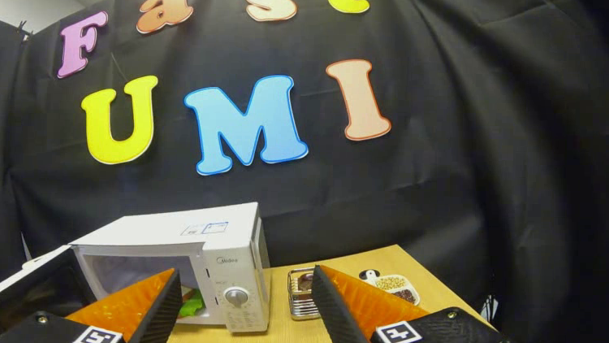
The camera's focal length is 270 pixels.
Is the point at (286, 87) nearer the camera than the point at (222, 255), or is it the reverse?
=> point at (222, 255)
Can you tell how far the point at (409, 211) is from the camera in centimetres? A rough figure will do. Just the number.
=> 81
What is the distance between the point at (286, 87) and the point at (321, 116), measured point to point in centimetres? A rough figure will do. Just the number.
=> 15
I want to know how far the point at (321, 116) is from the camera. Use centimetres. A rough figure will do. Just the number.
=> 79
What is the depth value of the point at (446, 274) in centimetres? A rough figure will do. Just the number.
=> 76
